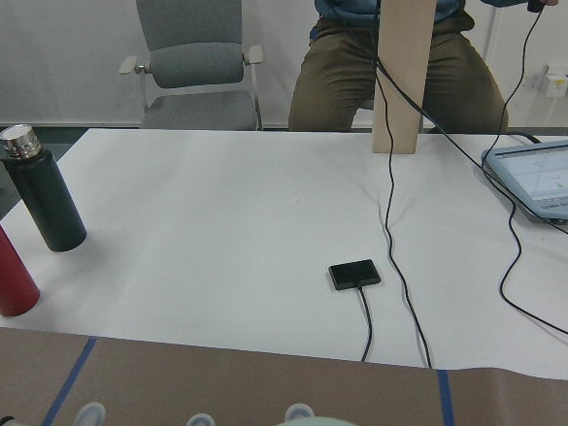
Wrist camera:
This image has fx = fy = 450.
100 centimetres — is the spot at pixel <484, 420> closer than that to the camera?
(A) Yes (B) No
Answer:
(A)
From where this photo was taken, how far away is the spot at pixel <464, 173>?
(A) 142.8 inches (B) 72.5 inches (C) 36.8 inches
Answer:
(C)
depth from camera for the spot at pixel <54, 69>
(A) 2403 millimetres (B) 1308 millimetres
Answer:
(A)
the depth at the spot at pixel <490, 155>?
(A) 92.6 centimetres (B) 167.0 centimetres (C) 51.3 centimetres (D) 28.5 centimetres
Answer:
(A)
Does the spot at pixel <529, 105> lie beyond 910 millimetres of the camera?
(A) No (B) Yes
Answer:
(B)
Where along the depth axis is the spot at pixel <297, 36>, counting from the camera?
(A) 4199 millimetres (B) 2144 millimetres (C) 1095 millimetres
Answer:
(B)
